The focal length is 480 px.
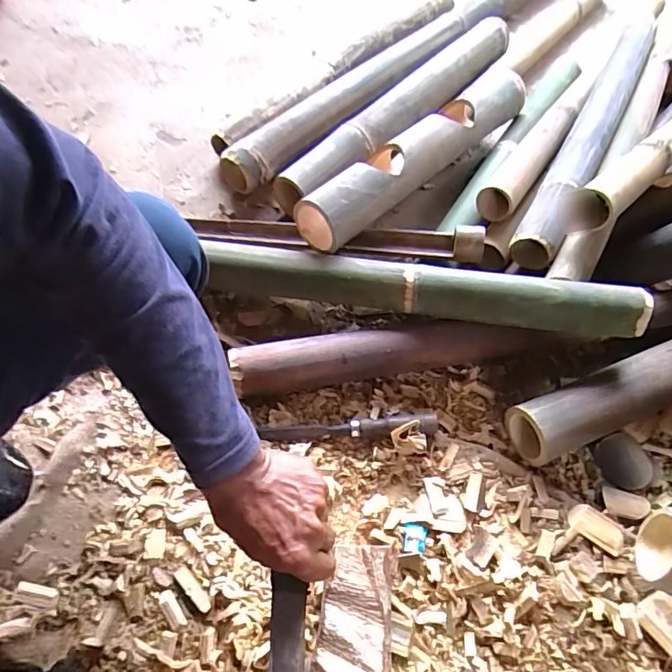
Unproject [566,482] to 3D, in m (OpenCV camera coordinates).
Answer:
(0.290, 0.184, 0.574)

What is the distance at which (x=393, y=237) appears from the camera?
69.0cm

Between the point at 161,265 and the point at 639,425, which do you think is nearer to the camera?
the point at 161,265

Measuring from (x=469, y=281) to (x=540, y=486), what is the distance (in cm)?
26.2

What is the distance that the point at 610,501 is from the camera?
549 millimetres

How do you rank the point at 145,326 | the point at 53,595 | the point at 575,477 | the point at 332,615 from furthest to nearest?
the point at 575,477
the point at 53,595
the point at 332,615
the point at 145,326

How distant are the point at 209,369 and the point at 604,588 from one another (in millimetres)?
485

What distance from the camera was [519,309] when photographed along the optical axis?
1.893ft

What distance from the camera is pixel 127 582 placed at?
508 millimetres

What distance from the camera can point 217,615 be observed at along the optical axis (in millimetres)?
484

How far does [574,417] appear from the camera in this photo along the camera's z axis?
0.543 meters

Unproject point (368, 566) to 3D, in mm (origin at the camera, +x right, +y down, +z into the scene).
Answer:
(34, 233, 466)

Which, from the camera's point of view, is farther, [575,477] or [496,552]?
[575,477]

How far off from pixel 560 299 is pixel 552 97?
48.9cm

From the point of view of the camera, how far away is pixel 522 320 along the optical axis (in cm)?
58.8

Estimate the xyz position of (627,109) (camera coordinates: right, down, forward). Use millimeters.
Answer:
(473, -363, 781)

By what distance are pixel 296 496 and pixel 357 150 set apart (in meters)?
0.585

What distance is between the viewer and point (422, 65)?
0.909 meters

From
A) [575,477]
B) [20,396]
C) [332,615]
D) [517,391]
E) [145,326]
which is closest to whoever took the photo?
[145,326]

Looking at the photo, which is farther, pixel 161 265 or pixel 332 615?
pixel 332 615

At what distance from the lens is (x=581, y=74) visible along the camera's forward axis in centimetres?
90.9

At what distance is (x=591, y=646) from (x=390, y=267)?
481 mm

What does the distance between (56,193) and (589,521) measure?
0.590m
